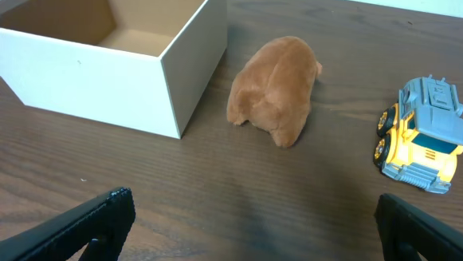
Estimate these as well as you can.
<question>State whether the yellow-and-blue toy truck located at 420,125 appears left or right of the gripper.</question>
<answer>Right.</answer>
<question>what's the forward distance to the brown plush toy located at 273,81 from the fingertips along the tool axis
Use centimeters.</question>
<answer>15.3 centimeters.</answer>
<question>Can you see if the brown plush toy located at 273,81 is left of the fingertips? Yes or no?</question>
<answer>No.</answer>
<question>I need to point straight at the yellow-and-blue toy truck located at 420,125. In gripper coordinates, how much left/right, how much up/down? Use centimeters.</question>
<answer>Right by 14.3 centimeters and down by 2.8 centimeters.</answer>
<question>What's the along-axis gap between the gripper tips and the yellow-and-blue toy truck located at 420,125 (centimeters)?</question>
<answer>12.6 centimeters.</answer>
